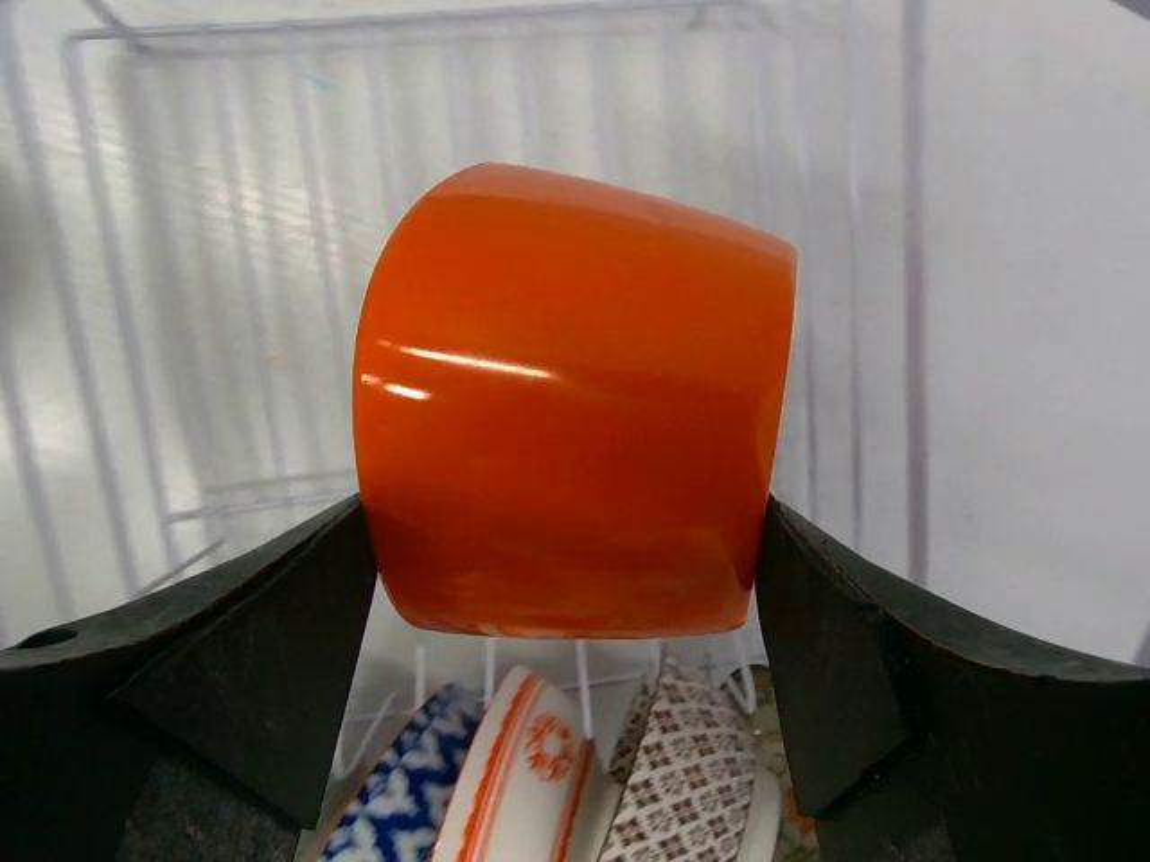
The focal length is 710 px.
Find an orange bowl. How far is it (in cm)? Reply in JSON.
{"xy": [572, 345], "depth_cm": 12.4}
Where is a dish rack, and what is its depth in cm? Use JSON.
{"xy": [212, 178], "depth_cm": 29.6}
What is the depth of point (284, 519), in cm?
32.5
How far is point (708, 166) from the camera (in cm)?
32.7
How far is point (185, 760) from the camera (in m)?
0.080
